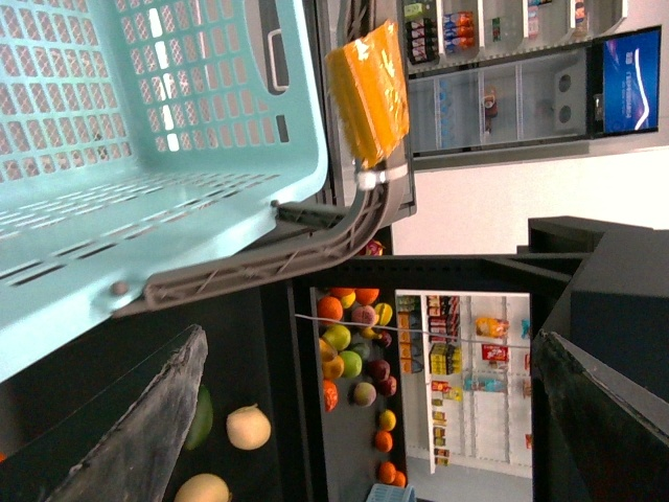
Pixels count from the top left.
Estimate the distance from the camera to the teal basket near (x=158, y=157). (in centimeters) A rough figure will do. 41
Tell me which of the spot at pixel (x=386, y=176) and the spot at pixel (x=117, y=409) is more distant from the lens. spot at pixel (x=386, y=176)
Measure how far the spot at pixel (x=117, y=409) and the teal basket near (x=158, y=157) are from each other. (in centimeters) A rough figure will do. 38
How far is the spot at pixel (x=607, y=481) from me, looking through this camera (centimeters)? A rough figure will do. 8
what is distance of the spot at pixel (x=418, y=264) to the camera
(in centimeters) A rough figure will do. 79
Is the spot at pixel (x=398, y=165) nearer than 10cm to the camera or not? no
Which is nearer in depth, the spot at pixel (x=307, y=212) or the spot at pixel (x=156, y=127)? spot at pixel (x=307, y=212)
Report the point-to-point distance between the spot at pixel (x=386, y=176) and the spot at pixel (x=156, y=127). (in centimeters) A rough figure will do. 30
